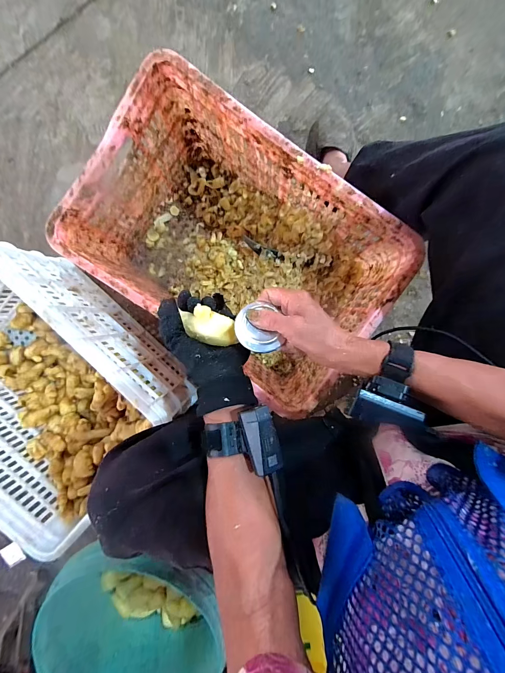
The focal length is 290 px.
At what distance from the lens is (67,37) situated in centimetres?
68.8

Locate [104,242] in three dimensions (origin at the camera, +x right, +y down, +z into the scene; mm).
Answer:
(-306, -193, 596)

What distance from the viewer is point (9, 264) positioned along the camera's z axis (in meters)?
0.521

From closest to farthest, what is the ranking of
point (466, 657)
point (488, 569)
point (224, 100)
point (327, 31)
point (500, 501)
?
point (466, 657) < point (488, 569) < point (500, 501) < point (224, 100) < point (327, 31)

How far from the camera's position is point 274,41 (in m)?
0.674

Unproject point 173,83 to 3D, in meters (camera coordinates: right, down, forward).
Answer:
(-0.134, -0.426, 0.486)

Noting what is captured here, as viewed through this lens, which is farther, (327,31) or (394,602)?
(327,31)

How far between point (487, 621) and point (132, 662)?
0.682 metres

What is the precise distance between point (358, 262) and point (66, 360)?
0.731 meters

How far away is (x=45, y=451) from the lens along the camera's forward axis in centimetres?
65.0

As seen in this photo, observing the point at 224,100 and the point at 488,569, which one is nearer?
the point at 488,569

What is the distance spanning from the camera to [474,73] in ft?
2.182

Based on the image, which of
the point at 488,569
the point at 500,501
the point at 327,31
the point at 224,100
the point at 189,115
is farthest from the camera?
the point at 327,31

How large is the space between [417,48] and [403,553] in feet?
3.199

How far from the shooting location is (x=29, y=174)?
731 millimetres

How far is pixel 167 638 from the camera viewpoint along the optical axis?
0.584 metres

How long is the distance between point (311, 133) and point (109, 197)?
488mm

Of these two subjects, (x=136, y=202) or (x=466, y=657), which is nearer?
(x=466, y=657)

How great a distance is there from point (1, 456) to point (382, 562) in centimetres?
71.8

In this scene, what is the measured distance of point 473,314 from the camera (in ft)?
1.144

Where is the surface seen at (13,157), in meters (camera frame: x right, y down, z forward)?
(-0.599, -0.449, 0.725)

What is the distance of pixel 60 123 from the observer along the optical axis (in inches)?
28.10

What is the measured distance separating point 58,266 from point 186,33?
62.3 centimetres
